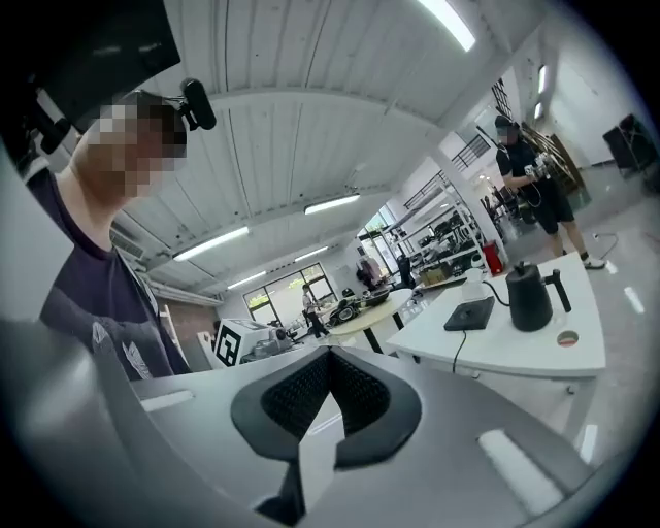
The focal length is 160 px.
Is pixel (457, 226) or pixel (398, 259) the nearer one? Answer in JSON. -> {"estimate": "pixel (457, 226)"}
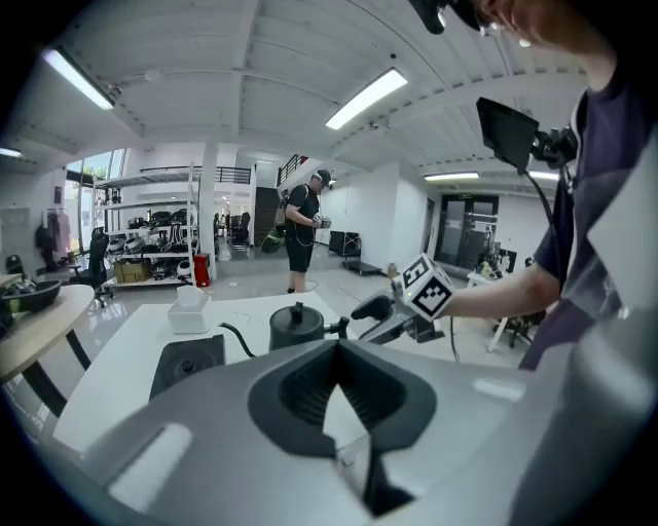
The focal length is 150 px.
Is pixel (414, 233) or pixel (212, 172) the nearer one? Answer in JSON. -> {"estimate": "pixel (212, 172)"}
